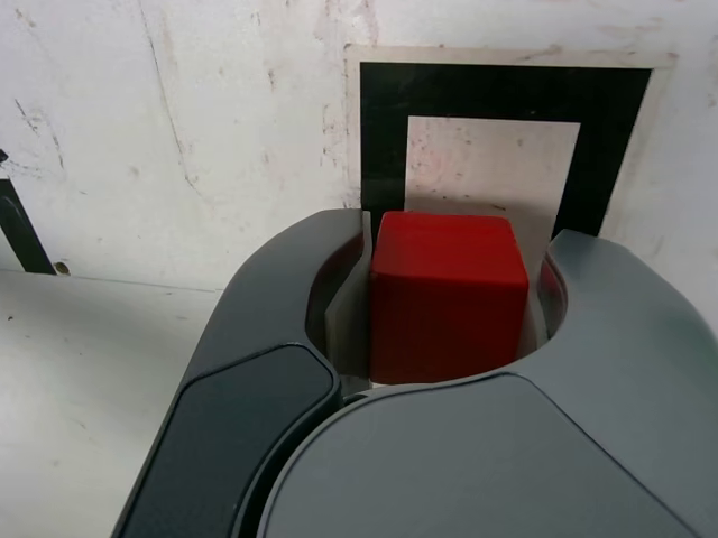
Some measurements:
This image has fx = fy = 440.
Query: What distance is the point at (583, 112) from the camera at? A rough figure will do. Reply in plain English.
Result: The depth is 6 in.
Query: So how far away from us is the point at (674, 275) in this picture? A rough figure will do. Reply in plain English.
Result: Roughly 7 in from the viewpoint.
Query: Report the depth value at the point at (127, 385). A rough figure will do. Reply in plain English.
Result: Maybe 11 in.
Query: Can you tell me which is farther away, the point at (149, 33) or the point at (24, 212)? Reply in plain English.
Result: The point at (24, 212) is the more distant one.
